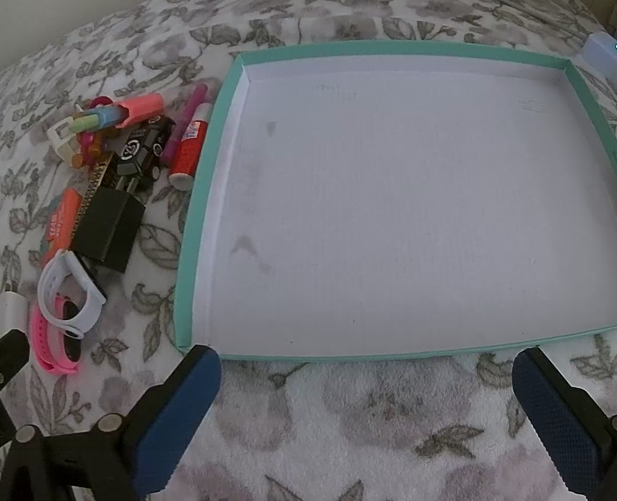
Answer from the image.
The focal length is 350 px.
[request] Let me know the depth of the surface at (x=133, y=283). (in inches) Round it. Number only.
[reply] 9
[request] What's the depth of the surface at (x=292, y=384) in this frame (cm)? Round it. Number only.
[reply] 18
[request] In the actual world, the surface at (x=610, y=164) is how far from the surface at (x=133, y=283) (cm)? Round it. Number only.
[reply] 36
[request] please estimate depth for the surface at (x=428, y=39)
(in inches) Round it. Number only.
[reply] 11
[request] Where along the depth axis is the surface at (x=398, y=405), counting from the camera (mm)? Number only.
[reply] 168
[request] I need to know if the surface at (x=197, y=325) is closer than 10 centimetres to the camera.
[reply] No
